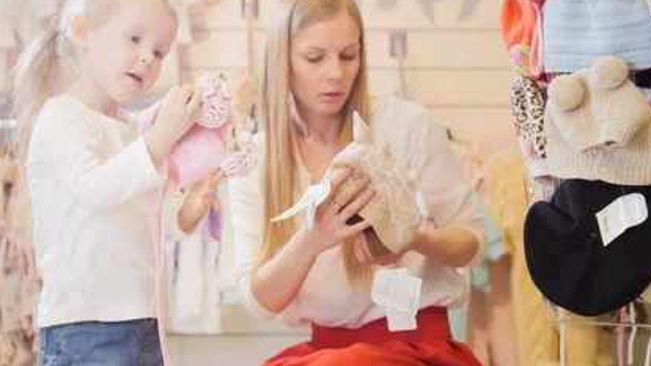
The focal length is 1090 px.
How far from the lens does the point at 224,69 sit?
13.7ft

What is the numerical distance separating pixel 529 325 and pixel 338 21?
1.66 metres

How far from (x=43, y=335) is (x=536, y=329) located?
2.01 meters

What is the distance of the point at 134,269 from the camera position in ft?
7.10

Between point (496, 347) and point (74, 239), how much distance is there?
2.07 metres

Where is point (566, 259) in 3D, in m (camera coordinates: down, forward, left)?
(0.16, 2.23, -0.49)

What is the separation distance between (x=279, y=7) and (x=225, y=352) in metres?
2.00

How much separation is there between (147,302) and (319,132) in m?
0.67

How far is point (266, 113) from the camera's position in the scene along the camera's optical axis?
8.37 ft

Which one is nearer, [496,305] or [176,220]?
[176,220]

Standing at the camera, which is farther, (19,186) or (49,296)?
(19,186)

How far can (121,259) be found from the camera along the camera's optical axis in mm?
2149

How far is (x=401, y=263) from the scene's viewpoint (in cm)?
250

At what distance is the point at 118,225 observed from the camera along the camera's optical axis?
2.16 m

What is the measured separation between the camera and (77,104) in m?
2.17

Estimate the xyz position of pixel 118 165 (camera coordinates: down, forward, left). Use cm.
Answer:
(-3, 203, 39)

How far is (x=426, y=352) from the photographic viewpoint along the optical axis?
2.32 m

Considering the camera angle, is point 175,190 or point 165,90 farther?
point 165,90

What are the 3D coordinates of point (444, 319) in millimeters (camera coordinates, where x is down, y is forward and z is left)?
(309, 2467, -269)

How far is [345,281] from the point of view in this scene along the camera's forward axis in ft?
8.11

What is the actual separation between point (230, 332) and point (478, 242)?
1.86m
